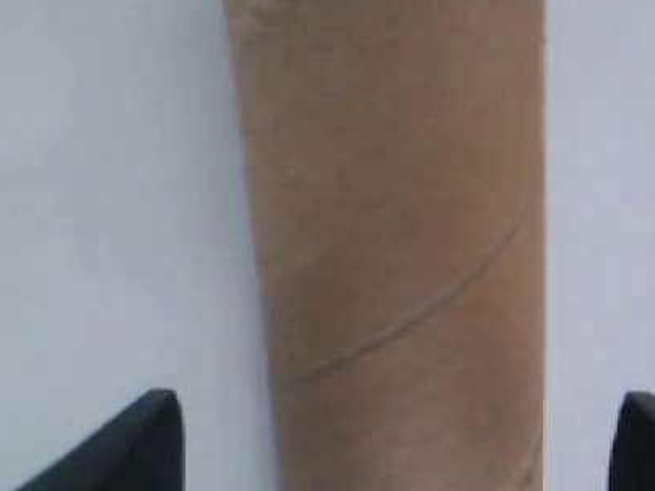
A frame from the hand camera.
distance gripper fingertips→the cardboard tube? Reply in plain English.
Roughly 2.3 in.
